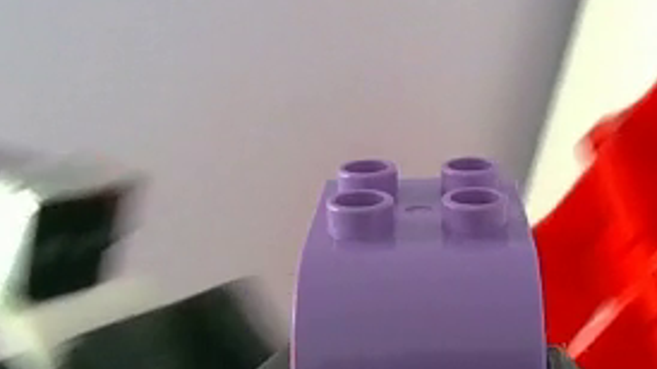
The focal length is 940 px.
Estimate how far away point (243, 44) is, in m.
0.764
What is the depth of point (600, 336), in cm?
54.8
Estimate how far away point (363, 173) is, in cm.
14.5
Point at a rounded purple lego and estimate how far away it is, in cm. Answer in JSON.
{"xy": [418, 317], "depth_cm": 12.4}
